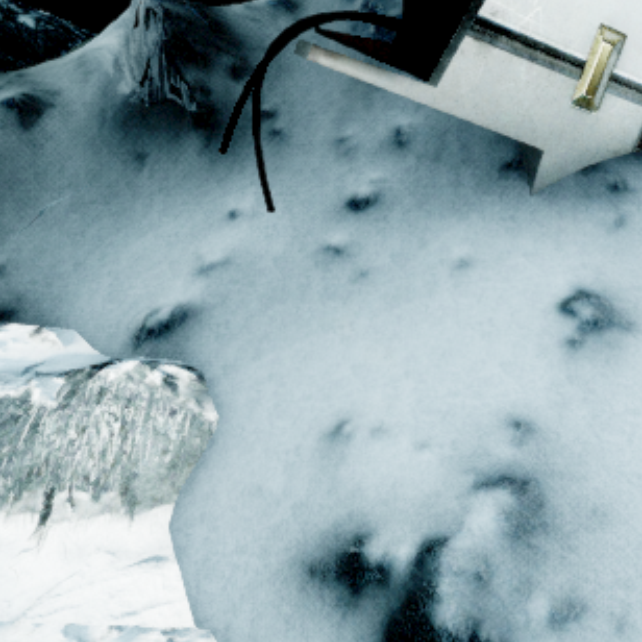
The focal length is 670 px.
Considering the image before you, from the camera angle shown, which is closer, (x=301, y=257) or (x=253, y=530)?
(x=253, y=530)

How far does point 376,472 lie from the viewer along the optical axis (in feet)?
5.51

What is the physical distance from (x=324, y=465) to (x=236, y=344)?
678mm

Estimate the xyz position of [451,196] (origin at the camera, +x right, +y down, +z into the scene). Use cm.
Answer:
(48, -45, 237)

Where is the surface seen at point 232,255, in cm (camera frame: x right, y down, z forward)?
(-31, -25, 263)

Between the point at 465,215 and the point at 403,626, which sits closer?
the point at 403,626

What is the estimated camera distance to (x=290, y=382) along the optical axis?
212cm

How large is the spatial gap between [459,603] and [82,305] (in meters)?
2.02

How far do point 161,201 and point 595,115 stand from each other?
6.15 feet

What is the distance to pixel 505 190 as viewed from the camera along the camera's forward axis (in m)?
2.29

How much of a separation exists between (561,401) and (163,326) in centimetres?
142

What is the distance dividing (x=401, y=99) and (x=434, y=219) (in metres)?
0.72

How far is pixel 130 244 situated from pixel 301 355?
1.15 m

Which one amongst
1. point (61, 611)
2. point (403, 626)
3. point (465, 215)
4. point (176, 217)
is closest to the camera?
point (403, 626)

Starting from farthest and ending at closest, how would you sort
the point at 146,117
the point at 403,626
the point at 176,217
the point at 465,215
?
the point at 146,117 → the point at 176,217 → the point at 465,215 → the point at 403,626

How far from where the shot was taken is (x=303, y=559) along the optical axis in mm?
1631

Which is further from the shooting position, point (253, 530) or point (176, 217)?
point (176, 217)

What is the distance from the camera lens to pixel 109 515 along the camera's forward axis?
194cm

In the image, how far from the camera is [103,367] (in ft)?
7.10

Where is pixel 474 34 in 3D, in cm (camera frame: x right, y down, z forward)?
(48, -89, 198)

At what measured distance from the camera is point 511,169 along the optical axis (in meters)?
2.32

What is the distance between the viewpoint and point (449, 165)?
2454mm

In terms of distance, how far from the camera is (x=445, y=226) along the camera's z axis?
2.30 meters
